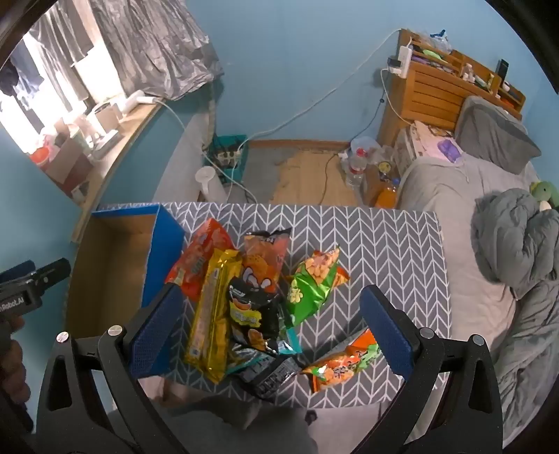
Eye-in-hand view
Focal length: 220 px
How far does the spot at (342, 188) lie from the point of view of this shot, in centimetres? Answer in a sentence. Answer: Looking through the camera, the spot at (342, 188) is about 129.7 centimetres away.
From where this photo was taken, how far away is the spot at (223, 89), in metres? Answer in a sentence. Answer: The distance from the camera to the spot at (223, 89) is 1.122 metres.
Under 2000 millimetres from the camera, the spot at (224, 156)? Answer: yes
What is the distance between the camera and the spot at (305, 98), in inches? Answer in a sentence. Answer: The camera is separated from the spot at (305, 98) by 45.0 inches.
